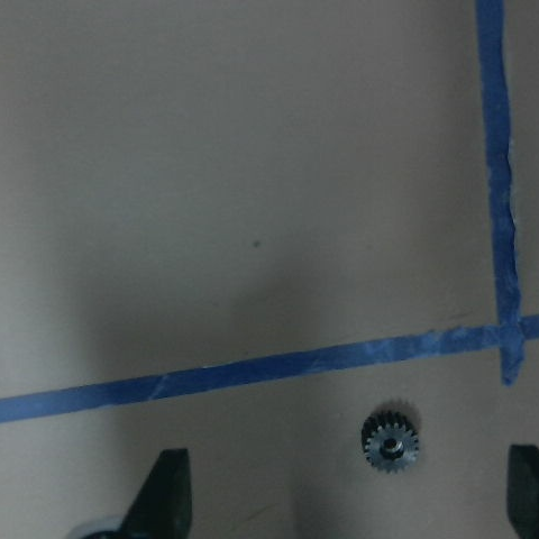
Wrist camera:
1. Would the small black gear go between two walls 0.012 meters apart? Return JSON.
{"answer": false}
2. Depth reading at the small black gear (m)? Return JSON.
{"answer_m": 0.205}
